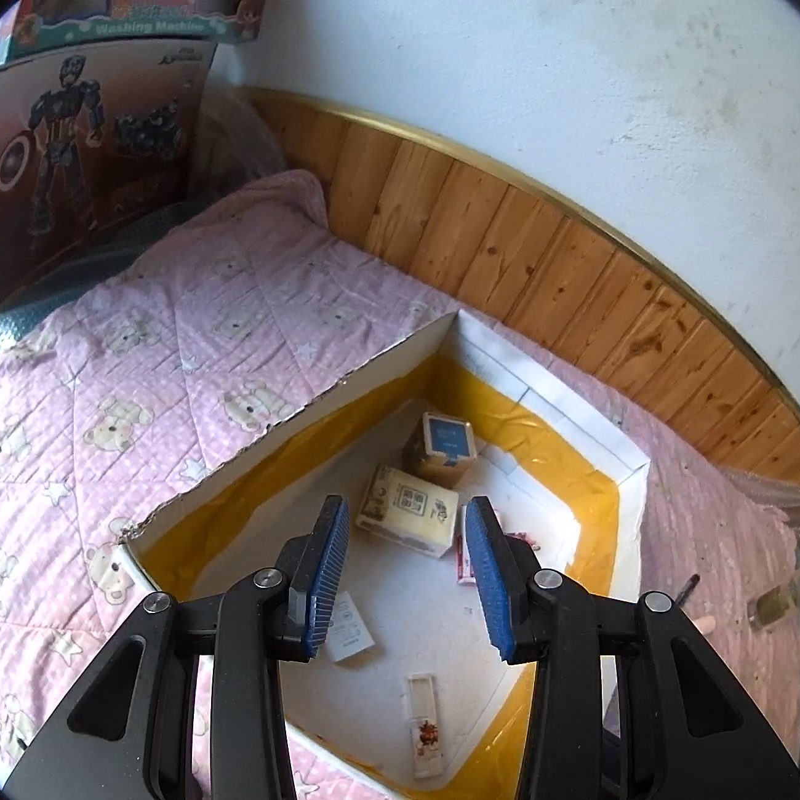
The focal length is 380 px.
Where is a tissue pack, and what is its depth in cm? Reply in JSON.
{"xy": [409, 508], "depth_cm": 28.2}
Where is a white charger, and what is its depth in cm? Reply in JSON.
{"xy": [351, 625], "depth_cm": 21.3}
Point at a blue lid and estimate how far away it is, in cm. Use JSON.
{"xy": [447, 437], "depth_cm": 31.4}
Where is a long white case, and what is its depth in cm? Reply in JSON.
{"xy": [424, 720], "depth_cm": 19.6}
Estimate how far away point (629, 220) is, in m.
0.429
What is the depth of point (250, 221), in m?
0.498
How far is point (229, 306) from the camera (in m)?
0.404
